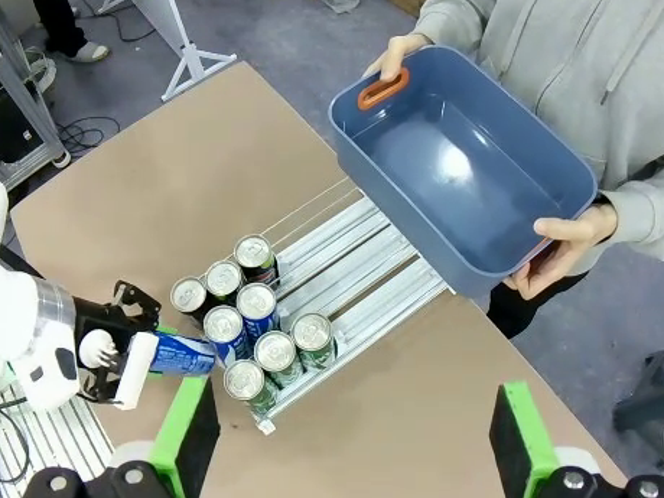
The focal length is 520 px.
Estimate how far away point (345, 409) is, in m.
0.737
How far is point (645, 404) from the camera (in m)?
1.373
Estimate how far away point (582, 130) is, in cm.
58.6
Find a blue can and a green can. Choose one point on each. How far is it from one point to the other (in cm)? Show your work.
Blue can: at (181, 357), depth: about 62.0 cm
Green can: at (312, 332), depth: about 64.8 cm
Gap in the image plane: about 16.7 cm
Depth gap = 64.8 - 62.0 = 2.8 cm
Distance = sqrt(gap in the image plane^2 + depth gap^2) = sqrt(16.7^2 + 2.8^2) = 16.9 cm
